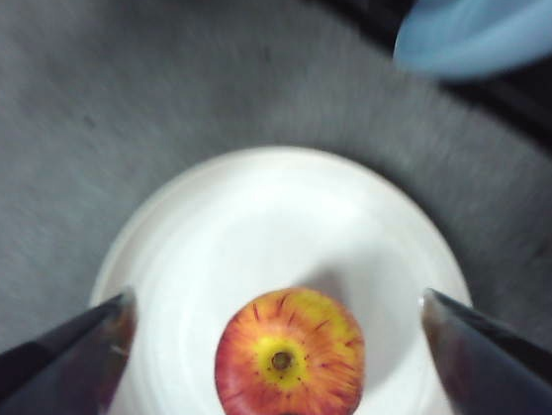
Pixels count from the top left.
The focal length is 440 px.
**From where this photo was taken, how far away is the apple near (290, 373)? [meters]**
Around 0.183 meters.

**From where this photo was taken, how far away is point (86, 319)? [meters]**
Around 0.108 meters.

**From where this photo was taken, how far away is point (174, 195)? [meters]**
Around 0.253 meters.

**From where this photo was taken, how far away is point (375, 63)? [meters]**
Around 0.269 meters.

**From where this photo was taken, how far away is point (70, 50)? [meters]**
Around 0.304 meters.

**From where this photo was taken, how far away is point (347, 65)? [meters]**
Around 0.272 meters.

